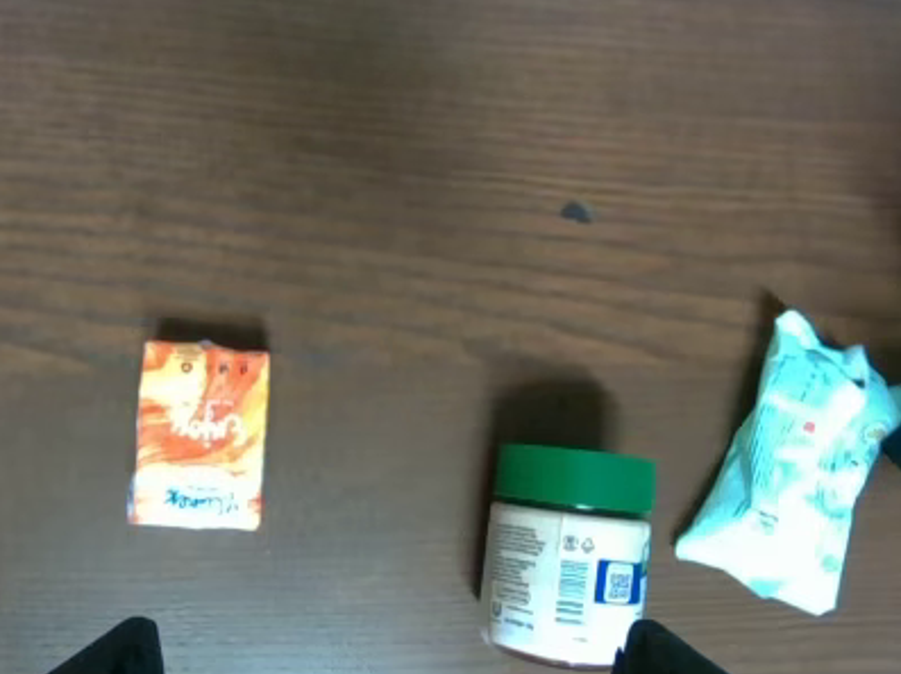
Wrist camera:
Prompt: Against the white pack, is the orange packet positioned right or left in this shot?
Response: left

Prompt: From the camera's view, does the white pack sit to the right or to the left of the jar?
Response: right

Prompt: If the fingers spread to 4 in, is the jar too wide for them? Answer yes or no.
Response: No

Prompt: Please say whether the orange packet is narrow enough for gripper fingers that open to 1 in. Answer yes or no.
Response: No

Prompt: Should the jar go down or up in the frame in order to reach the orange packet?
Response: up

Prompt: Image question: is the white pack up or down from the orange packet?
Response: down

